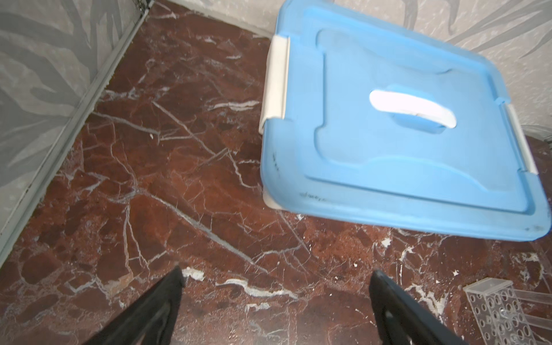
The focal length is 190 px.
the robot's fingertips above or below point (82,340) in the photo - Above
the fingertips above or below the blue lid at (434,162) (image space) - Below
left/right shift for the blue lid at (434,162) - Right by 7 inches
